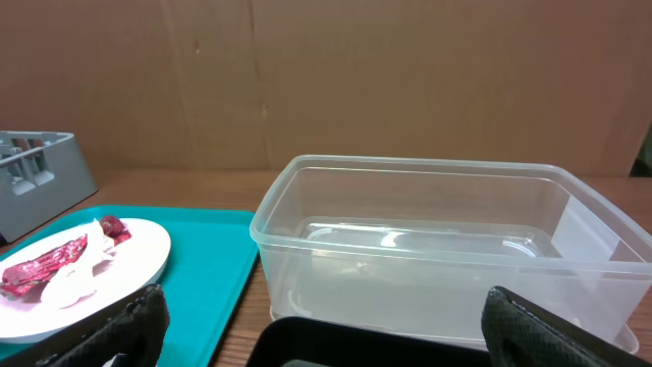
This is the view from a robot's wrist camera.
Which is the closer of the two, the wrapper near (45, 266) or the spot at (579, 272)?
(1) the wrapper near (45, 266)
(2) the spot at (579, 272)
(2) the spot at (579, 272)
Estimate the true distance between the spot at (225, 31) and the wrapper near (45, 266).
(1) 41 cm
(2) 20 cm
(1) 41 cm
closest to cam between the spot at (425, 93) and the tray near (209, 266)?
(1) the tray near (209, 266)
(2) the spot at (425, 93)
(1) the tray near (209, 266)
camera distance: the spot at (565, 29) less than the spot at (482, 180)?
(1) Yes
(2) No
(2) No
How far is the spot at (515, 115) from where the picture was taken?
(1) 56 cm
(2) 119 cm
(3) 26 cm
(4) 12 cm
(1) 56 cm
